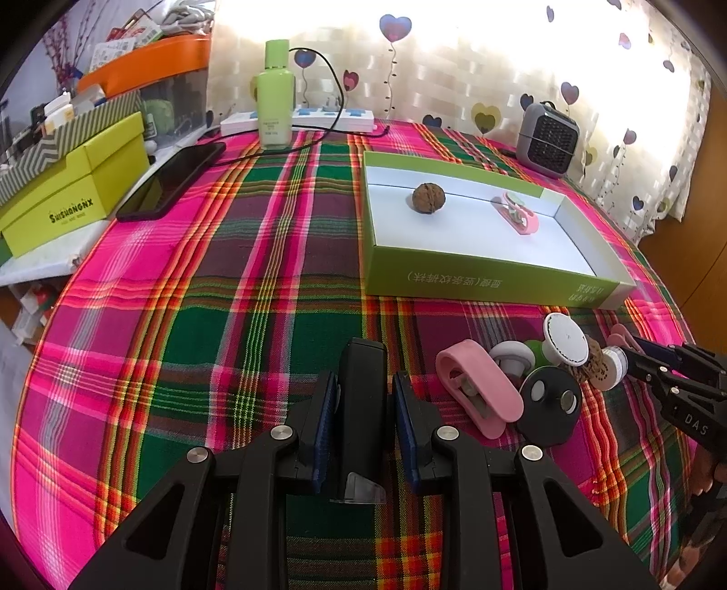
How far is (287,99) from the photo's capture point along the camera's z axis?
267mm

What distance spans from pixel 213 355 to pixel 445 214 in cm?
21.0

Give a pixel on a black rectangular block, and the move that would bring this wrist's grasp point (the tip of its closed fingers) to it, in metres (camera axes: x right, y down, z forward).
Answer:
(364, 400), offset (0.001, -0.001, -0.031)

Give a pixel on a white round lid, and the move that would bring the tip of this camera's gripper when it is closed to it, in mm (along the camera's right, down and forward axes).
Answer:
(566, 338), offset (108, -19, -12)

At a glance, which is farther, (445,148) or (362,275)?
(445,148)

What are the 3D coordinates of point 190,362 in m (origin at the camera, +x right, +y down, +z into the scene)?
(-0.091, 0.028, 0.125)

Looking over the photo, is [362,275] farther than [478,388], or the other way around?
[362,275]

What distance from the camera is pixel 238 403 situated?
116 millimetres

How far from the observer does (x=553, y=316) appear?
12.8cm

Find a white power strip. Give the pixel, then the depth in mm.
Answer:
[318,119], 357 mm

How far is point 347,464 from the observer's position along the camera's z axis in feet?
0.282

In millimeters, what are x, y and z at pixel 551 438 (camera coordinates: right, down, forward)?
(94, 65, 106)

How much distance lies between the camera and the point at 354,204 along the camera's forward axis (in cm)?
22.7

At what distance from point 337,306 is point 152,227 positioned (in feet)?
0.631

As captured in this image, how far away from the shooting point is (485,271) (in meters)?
0.147

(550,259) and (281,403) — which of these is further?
(550,259)

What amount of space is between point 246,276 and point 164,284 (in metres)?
0.062

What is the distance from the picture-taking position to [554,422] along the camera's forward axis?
108 mm

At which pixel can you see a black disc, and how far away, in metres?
(550, 404), 0.110 metres

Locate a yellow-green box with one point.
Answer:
[68,200]

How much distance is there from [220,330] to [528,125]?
0.536m

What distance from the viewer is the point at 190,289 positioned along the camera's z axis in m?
0.155

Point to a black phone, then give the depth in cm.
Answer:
(173, 182), 22.6 cm
